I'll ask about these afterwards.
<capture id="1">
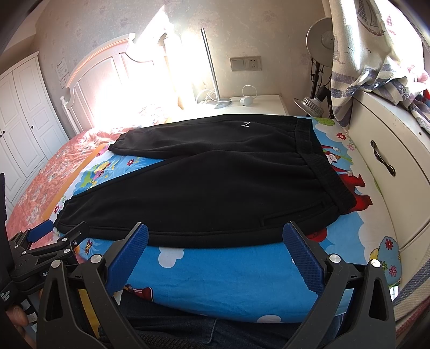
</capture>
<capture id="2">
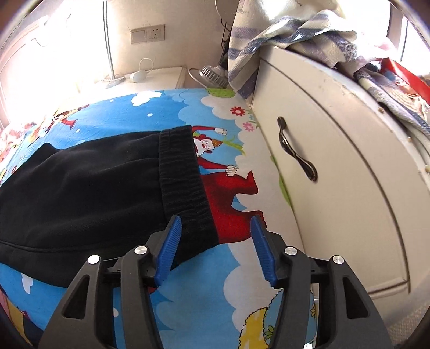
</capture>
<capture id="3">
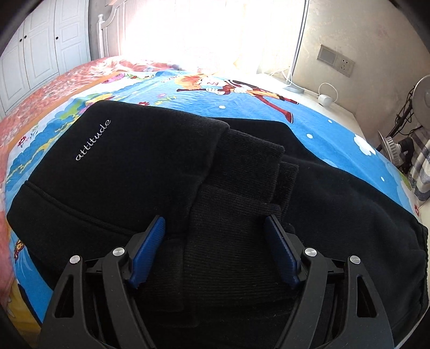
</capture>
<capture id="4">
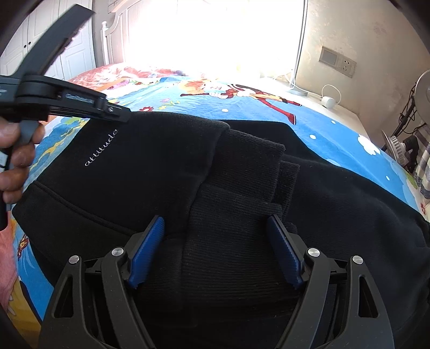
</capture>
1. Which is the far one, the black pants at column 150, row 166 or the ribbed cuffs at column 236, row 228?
The black pants
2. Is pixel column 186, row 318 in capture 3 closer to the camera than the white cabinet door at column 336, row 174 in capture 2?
Yes
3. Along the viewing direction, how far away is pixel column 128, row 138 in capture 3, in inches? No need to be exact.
6 in
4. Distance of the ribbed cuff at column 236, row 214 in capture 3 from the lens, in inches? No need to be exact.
5 in
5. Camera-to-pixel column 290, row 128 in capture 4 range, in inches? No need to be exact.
8 in
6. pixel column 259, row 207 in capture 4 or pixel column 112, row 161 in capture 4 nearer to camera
Pixel column 259, row 207 in capture 4
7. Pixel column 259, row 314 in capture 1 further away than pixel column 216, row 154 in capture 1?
No
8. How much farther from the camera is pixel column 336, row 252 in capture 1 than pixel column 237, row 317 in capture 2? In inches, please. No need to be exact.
3 in
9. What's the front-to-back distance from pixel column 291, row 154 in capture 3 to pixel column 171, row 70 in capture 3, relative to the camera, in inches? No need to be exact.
12 in
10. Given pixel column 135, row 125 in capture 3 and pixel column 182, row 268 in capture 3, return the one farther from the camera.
Pixel column 135, row 125 in capture 3
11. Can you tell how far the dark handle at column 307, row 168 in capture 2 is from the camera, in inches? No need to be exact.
7 in
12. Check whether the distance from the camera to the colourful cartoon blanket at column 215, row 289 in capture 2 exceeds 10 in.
No
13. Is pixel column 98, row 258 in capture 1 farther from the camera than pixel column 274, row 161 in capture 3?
No
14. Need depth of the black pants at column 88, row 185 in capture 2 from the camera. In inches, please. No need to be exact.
7 in
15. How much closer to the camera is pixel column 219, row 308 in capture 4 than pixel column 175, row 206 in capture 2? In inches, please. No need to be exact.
4 in
